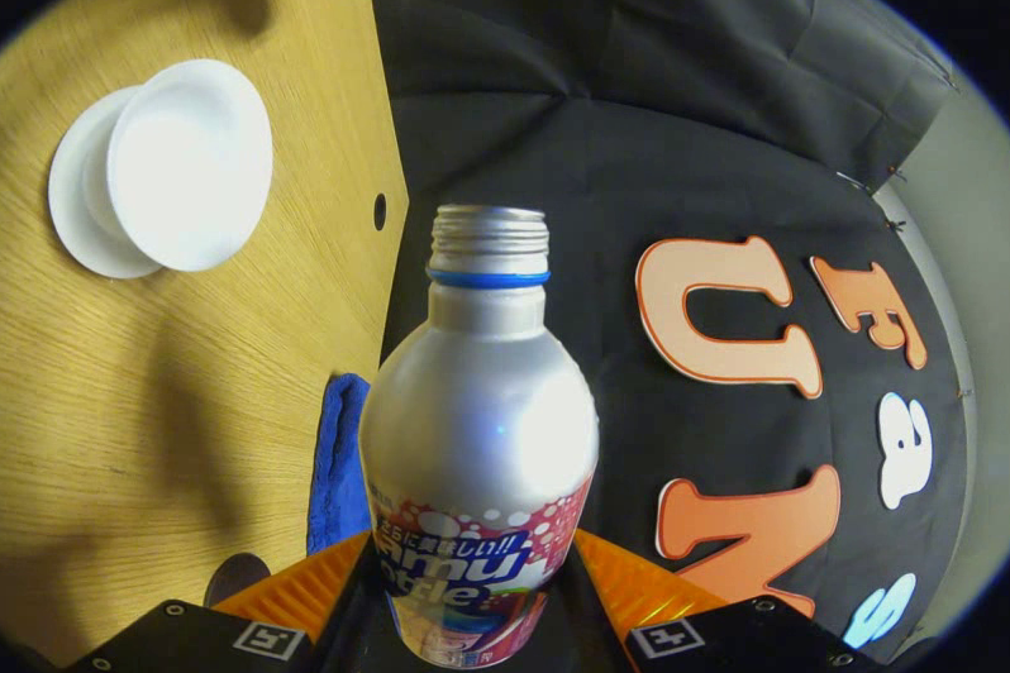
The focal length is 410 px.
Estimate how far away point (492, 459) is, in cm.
8.2
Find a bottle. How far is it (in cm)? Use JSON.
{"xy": [481, 414], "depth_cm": 8.4}
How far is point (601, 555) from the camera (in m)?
0.114
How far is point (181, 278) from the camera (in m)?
0.213
